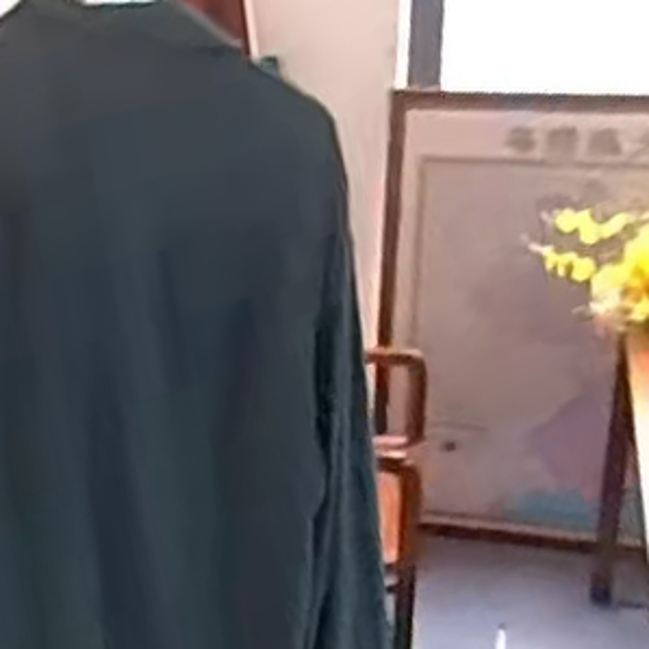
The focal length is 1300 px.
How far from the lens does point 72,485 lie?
1.124 m

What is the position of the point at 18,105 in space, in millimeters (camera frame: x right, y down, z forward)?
(-242, -173, 1037)

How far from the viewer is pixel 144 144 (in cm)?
100.7

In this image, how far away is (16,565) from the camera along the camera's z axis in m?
1.166

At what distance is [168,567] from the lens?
1.095 m

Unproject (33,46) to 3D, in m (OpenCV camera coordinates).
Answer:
(-0.225, -0.213, 1.016)

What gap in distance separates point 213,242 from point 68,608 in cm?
39.3

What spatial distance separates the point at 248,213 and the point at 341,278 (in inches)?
3.49

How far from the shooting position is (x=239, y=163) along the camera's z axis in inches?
37.89

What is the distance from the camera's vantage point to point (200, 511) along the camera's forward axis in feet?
3.486

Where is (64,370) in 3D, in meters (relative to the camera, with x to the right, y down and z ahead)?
(-0.221, 0.038, 1.094)

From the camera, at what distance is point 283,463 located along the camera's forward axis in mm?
1008

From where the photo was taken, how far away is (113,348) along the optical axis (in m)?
1.068

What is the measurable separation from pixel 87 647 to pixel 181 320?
0.350m

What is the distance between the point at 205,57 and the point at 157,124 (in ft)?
0.223

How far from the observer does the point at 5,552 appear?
116.5 centimetres

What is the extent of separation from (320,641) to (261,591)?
0.202ft
